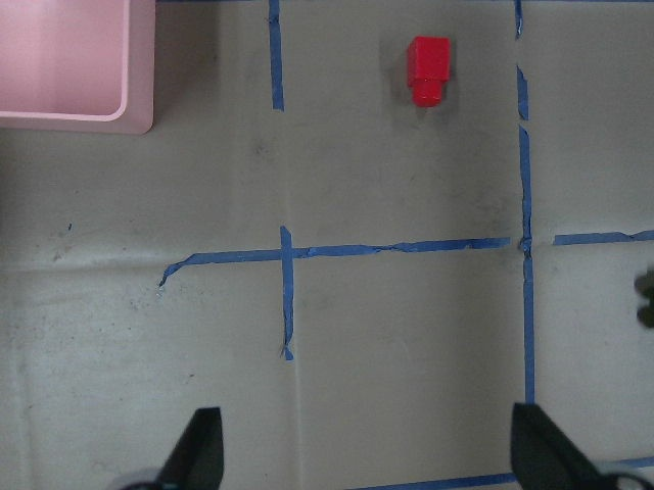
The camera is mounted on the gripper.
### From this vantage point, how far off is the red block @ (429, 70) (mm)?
That's 422 millimetres.

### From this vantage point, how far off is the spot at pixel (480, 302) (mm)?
That's 472 millimetres.

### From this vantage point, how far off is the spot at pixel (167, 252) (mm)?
That's 440 millimetres.

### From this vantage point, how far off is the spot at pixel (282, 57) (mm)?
That's 441 millimetres.

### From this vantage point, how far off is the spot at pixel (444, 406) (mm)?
That's 474 millimetres.

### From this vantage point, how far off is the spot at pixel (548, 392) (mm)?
That's 483 millimetres.

